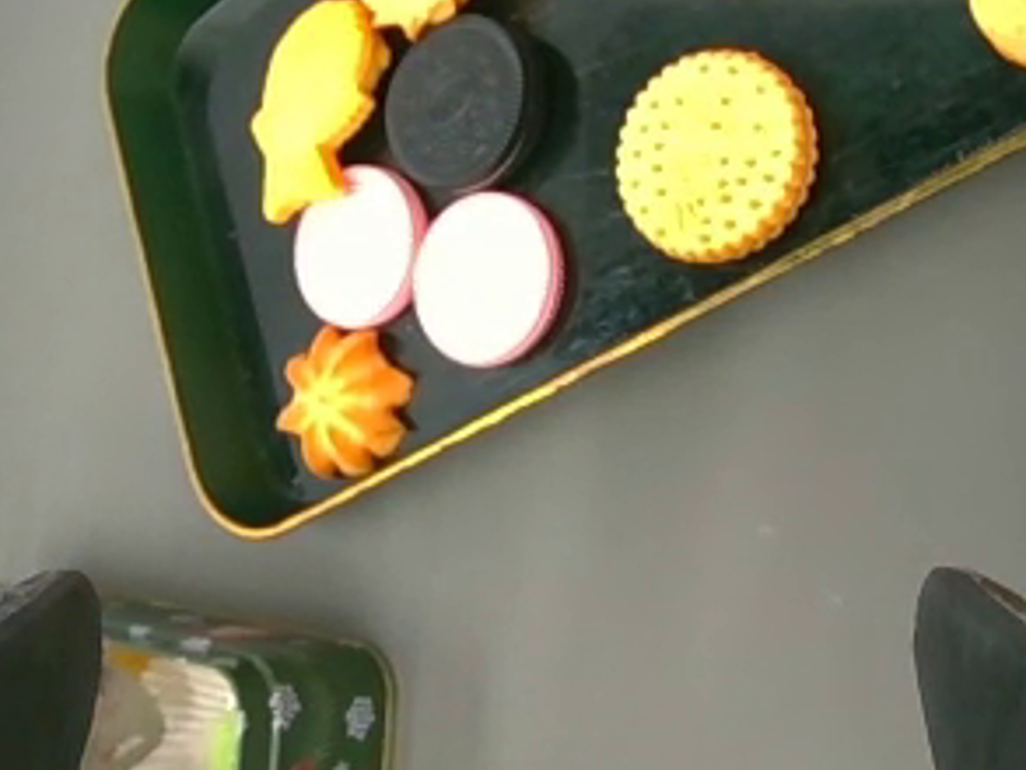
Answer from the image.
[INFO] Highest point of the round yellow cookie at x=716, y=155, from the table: 16 millimetres.
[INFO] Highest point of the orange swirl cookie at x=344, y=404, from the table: 17 millimetres.
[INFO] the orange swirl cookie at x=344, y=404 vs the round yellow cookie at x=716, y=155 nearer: The round yellow cookie.
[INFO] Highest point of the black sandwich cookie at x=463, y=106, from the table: 17 millimetres.
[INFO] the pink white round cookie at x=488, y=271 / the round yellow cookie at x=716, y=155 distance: 70 millimetres.
